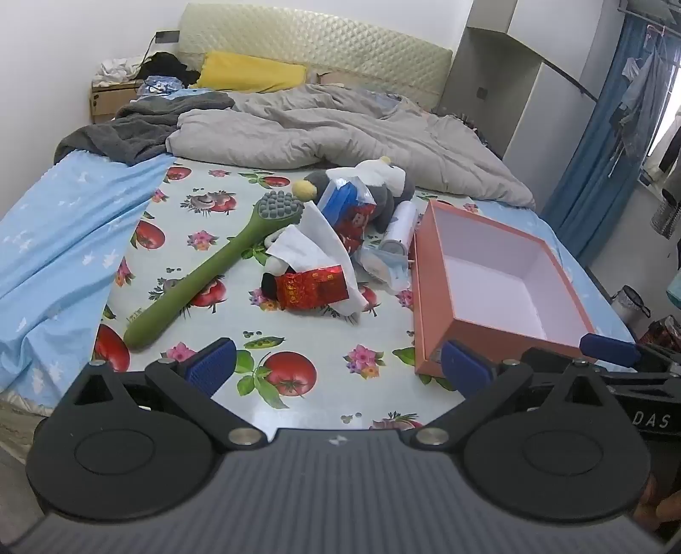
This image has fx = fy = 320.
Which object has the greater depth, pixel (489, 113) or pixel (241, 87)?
pixel (489, 113)

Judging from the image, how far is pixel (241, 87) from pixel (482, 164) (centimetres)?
131.8 centimetres

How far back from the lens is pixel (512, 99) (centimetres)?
177.3 centimetres

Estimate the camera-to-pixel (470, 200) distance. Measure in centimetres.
97.4 centimetres

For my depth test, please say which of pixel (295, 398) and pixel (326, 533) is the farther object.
pixel (295, 398)

